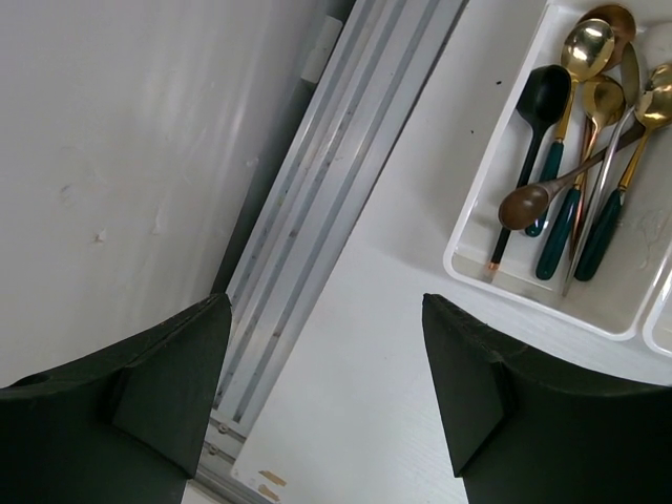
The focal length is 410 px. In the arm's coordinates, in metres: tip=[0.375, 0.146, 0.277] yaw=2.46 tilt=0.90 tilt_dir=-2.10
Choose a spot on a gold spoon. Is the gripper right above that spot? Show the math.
Gold spoon: at (586, 53)
Spot straight below the gripper: (381, 272)
Gap right in the image ≈ 0.173 m
Gap up in the image ≈ 0.182 m
Image right, in the arm's axes = (cos(yaw), sin(yaw)) = (cos(2.46), sin(2.46)) = (-0.777, 0.630)
Image up, in the arm's axes = (-sin(yaw), cos(yaw)) = (-0.630, -0.777)
Move = gap right × image right + gap up × image up = 0.173 × (-0.777, 0.630) + 0.182 × (-0.630, -0.777) = (-0.249, -0.032) m
Target = tip + move = (0.375, 0.146) + (-0.249, -0.032) = (0.126, 0.114) m
Distance to move = √((-0.249)² + (-0.032)²) = 0.251 m
Lined up (within 0.02 m)? 0.251 ≥ 0.02, so no
